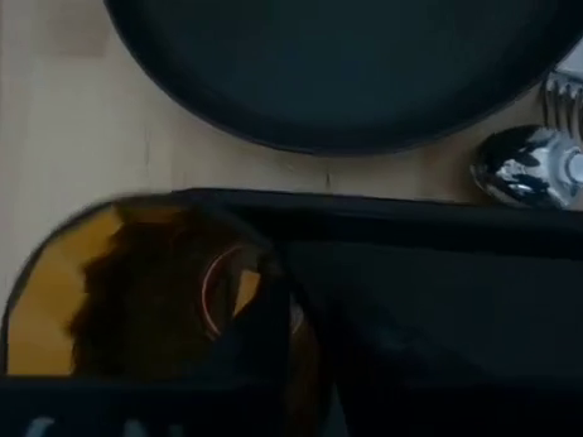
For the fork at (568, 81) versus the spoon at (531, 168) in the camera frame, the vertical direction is up.
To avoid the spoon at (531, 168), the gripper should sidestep left.
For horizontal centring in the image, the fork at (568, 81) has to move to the left.
